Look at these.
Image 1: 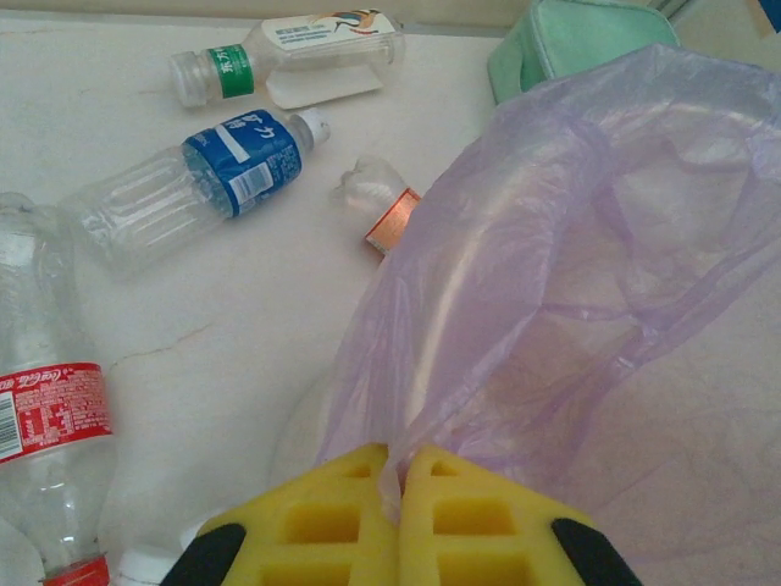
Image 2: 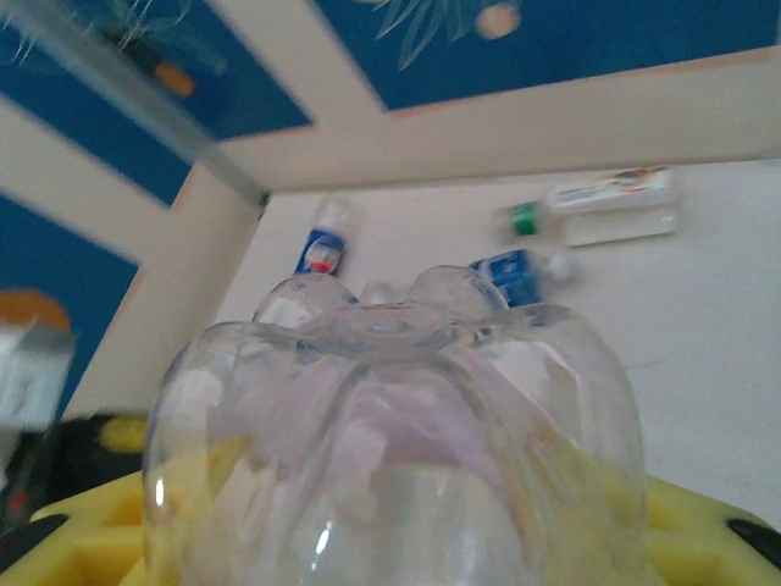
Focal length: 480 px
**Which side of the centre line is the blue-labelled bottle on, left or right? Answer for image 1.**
Left.

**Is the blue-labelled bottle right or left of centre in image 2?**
Right.

